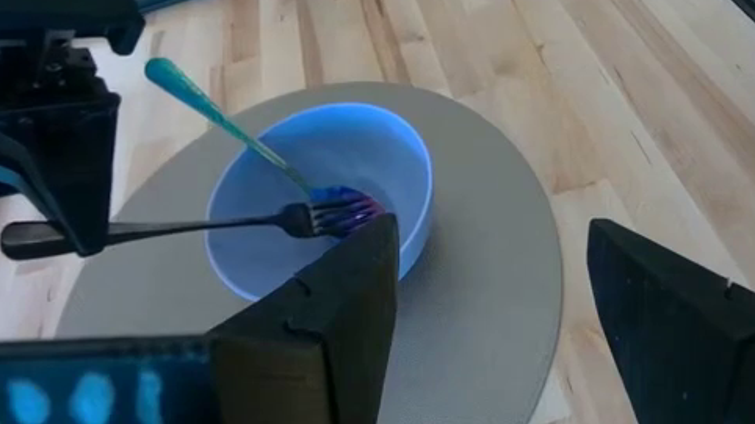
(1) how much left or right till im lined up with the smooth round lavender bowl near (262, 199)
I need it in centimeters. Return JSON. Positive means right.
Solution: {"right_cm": -14.5}
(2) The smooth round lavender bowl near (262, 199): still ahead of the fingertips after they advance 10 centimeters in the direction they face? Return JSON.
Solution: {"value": true}
